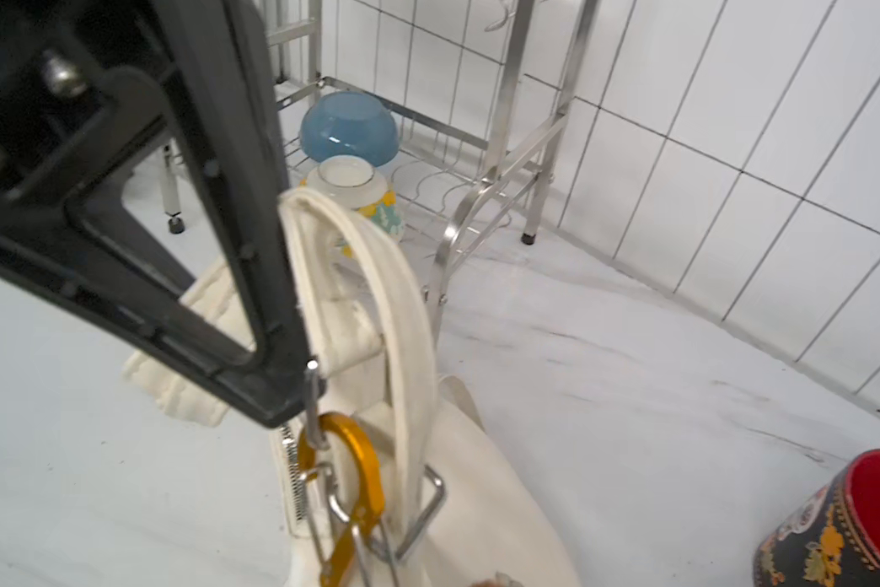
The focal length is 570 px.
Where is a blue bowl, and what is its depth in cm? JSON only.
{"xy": [346, 124], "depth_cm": 60.6}
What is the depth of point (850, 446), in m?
0.50
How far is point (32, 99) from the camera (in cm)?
9.5
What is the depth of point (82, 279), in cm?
10.6
